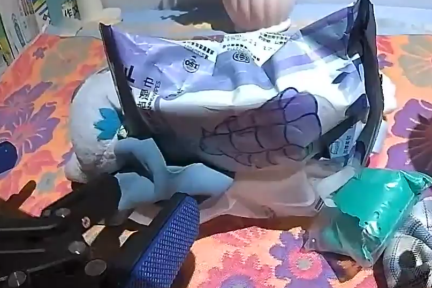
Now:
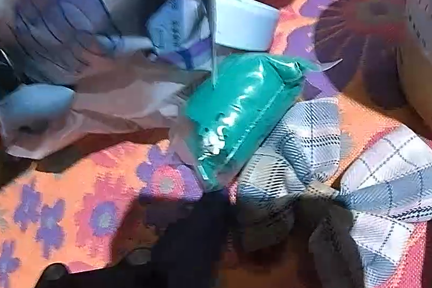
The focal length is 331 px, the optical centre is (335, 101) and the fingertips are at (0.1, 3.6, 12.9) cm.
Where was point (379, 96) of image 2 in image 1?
out of view
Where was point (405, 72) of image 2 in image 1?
out of view
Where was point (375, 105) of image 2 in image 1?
out of view
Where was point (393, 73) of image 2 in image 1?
out of view
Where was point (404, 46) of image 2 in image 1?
out of view
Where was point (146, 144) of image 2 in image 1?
[276, 229]
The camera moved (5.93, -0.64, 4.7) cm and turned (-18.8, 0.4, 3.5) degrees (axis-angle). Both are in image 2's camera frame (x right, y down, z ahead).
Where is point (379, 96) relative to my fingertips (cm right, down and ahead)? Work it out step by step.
Match in image 1: out of view, so can't triangulate
Estimated depth ≈ 14.7 cm
Right of the camera = (x − centre x) × depth / focal length = (379 − 335) × 14.7 / 331 = 2.0 cm
Down from the camera = (y − centre y) × depth / focal length = (96 − 101) × 14.7 / 331 = -0.2 cm
From the fingertips = (right, down, depth) − fingertips = (2.0, -0.2, 14.7) − (0.1, 3.6, 12.9) = (1.9, -3.8, 1.8) cm
If I closed now, would that point be between the fingertips? no
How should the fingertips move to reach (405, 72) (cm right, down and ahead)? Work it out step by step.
Match in image 1: out of view, so can't triangulate
Estimated depth ≈ 13.8 cm
Right of the camera = (x − centre x) × depth / focal length = (405 − 335) × 13.8 / 331 = 2.9 cm
Down from the camera = (y − centre y) × depth / focal length = (72 − 101) × 13.8 / 331 = -1.2 cm
From the fingertips = (right, down, depth) − fingertips = (2.9, -1.2, 13.8) − (0.1, 3.6, 12.9) = (2.8, -4.8, 0.9) cm
If I closed now, would that point be between the fingertips? no
